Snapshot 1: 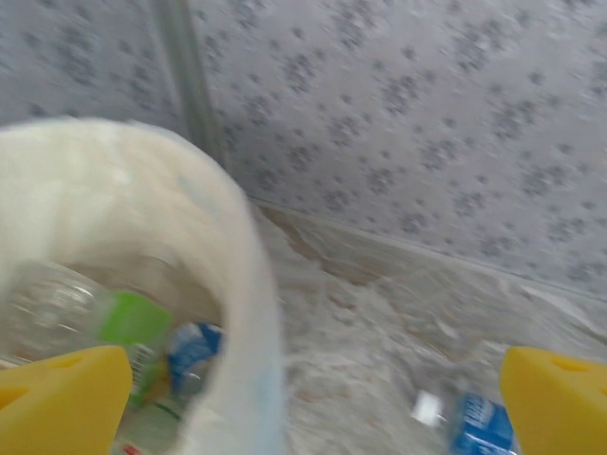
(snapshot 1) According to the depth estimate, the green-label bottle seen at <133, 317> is 29.0 cm from the camera.
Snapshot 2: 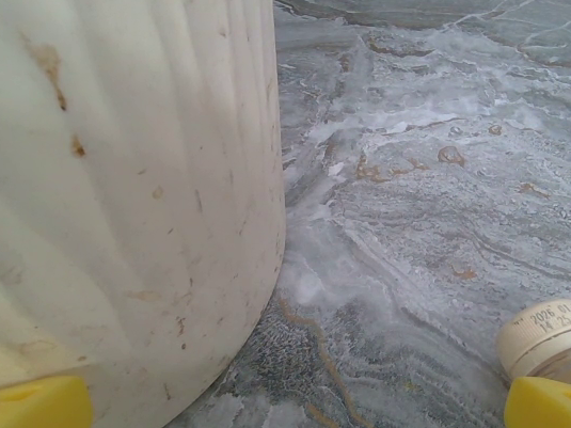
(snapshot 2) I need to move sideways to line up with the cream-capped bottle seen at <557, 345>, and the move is 7.8 cm right.
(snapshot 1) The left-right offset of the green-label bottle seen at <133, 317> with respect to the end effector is 14.0 cm left.
